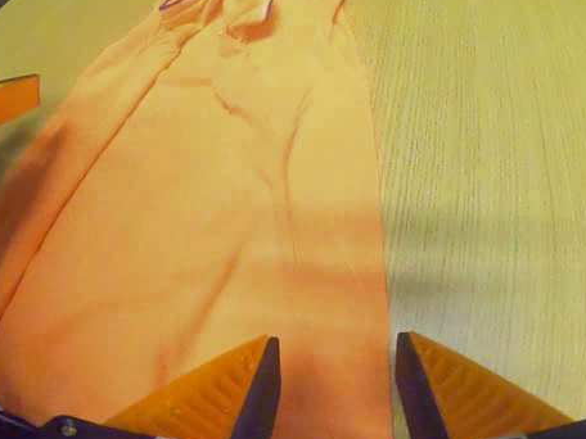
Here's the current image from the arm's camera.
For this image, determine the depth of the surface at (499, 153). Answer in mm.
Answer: Approximately 225mm.
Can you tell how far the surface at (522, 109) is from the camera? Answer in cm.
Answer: Approximately 23.6cm.
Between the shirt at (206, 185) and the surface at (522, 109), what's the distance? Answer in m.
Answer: Approximately 0.214m.
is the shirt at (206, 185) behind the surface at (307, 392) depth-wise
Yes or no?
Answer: Yes.
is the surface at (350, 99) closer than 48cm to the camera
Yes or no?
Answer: Yes.
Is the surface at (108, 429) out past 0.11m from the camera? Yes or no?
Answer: No.
